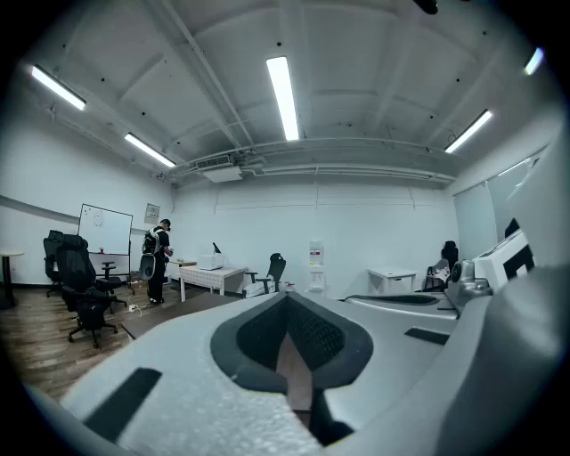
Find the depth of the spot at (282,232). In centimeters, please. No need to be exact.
Around 293 centimeters.

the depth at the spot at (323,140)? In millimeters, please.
That's 2641 millimeters.

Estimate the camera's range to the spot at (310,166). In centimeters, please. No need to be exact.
249 centimeters.

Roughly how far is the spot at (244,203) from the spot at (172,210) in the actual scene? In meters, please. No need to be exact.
Roughly 2.69 meters in a straight line.

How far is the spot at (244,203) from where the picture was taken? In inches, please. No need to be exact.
Estimated at 127 inches.

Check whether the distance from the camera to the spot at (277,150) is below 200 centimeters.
No

